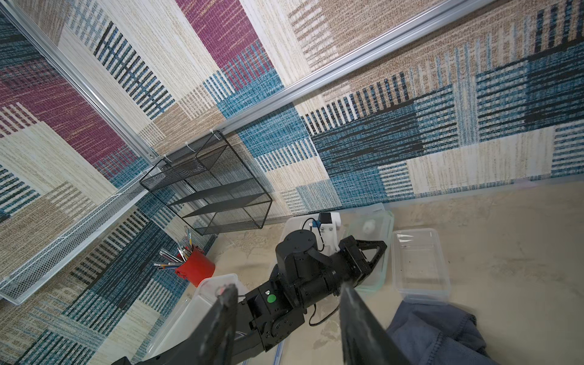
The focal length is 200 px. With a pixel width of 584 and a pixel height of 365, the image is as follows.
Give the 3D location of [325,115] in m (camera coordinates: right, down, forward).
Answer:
(0.095, -0.158, 0.530)

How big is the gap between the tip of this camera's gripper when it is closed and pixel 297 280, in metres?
0.272

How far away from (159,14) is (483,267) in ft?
2.798

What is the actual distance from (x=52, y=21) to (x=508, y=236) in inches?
48.39

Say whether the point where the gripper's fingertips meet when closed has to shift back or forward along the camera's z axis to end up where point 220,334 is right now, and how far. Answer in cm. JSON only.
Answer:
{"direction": "back", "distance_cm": 2.5}

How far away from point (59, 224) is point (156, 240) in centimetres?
27.7

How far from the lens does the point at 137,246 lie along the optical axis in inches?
29.69

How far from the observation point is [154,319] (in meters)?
0.752

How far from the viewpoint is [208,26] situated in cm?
46.9

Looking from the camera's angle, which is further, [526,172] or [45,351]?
[45,351]

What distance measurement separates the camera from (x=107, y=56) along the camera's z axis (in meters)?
0.604

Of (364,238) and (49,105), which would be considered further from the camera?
(49,105)

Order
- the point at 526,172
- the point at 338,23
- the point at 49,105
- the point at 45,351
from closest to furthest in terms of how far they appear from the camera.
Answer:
1. the point at 338,23
2. the point at 526,172
3. the point at 45,351
4. the point at 49,105

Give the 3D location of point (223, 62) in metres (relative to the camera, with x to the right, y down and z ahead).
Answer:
(-0.163, -0.276, 0.513)

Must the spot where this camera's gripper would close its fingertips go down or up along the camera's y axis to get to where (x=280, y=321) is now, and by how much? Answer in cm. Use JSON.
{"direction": "down", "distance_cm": 15.9}

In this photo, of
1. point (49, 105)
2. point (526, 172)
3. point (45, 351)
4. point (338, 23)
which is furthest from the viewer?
point (49, 105)

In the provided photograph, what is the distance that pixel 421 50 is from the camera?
0.392 metres

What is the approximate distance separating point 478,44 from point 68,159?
107.8 cm

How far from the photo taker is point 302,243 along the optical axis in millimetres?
351

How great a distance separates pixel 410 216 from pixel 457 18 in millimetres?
390

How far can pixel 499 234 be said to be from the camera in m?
0.407

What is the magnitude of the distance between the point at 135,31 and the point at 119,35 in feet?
0.204

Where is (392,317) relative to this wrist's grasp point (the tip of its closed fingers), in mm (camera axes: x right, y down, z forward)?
(200, 196, 302)

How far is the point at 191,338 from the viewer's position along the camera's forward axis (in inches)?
2.55

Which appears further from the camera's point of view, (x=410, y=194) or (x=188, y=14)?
(x=410, y=194)

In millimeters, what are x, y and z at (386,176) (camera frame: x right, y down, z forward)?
(277, -11, 581)

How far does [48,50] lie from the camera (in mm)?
635
